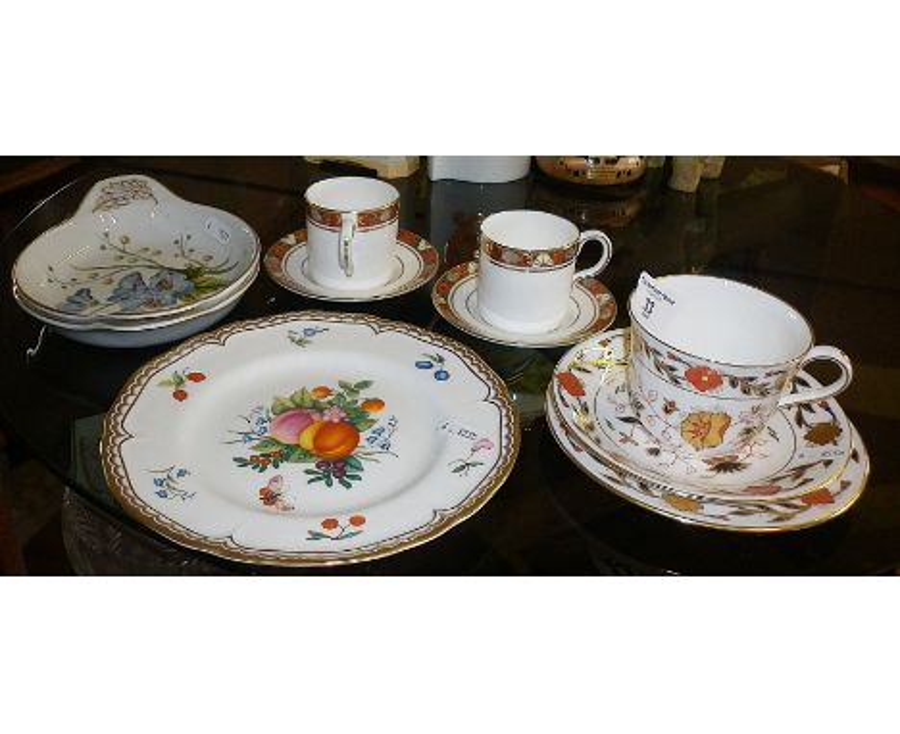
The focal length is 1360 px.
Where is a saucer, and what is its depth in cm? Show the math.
Position in the image: (724, 506)
Edge pixels: (562, 448), (850, 506)
Apparent size = √((850 - 562)² + (506 - 448)²) = 294 px
Actual size ≈ 14.6 cm
Depth = focal length · actual size / apparent size = 1360 · 14.6 / 294 = 67.5 cm
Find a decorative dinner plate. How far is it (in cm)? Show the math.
Position in the image: (310, 439)
Edge pixels: (102, 450), (518, 427)
Apparent size = √((518 - 102)² + (450 - 427)²) = 417 px
Actual size ≈ 22.2 cm
Depth = focal length · actual size / apparent size = 1360 · 22.2 / 417 = 72.4 cm
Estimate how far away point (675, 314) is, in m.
0.770
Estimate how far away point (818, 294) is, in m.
0.898
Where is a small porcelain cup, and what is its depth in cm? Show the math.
Position in the image: (718, 364)
Edge pixels: (627, 369), (847, 356)
Apparent size = √((847 - 627)² + (369 - 356)²) = 220 px
Actual size ≈ 11.6 cm
Depth = focal length · actual size / apparent size = 1360 · 11.6 / 220 = 71.7 cm
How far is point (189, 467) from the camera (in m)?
0.700
